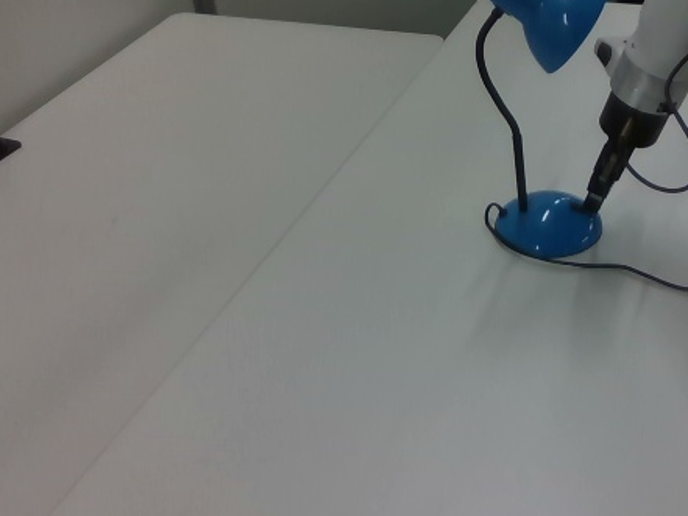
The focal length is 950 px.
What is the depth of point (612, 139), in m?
1.12
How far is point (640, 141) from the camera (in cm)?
111.2
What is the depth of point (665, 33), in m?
1.01
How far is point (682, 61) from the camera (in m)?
1.03
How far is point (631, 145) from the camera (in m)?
1.12
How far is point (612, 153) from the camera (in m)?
1.13
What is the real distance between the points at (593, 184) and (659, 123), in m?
0.11
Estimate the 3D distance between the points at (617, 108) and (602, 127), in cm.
3.5
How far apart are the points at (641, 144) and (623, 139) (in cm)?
2.3
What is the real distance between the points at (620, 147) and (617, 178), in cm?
6.1
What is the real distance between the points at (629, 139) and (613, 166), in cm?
4.0
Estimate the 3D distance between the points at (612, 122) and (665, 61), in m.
0.10
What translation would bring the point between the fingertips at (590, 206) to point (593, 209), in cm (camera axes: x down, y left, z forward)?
0.5, -0.1, -1.6
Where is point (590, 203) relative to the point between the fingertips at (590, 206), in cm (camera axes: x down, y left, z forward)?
-0.3, 0.3, -1.8
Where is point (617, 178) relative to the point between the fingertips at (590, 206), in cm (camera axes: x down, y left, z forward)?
-3.2, -2.2, -6.1
